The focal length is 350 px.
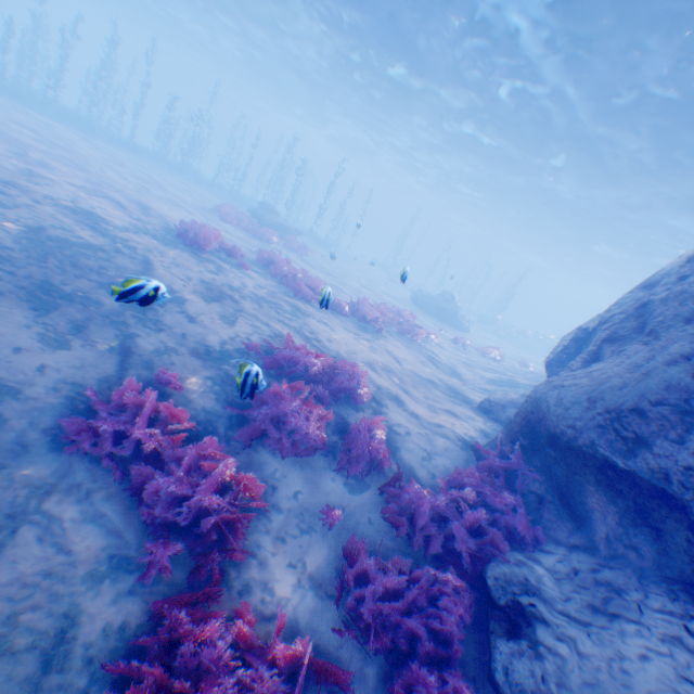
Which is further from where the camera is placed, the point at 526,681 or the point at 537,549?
the point at 537,549

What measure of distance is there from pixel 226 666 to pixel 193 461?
7.79 ft

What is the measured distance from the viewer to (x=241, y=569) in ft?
14.3

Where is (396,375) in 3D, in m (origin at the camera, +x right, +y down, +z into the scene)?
(1.39, 0.81, 9.74)

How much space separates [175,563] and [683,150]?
938 inches

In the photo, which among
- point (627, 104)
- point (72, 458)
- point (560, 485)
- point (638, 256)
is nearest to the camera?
point (72, 458)

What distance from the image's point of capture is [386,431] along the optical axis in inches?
278

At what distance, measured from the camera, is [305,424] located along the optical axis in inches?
239

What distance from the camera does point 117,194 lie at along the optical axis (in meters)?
13.2

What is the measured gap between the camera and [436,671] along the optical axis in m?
3.64

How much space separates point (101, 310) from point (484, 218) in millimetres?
52927

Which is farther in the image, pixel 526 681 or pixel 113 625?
pixel 526 681

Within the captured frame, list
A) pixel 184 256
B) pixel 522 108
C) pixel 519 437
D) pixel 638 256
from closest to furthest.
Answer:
1. pixel 519 437
2. pixel 184 256
3. pixel 522 108
4. pixel 638 256

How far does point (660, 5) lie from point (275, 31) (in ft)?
82.4

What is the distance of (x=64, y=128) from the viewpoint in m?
22.4

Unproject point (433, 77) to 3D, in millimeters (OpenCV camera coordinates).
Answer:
(5151, -16102, 20734)

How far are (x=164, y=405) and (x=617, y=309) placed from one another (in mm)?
9914

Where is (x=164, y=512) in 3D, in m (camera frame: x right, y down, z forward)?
(-2.25, 2.03, 4.27)

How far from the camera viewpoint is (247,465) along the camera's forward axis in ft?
18.0

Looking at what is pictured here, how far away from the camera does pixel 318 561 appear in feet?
15.8

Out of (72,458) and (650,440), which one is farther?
(650,440)

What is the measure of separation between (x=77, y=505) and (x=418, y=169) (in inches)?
1850

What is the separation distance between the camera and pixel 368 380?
8.50m
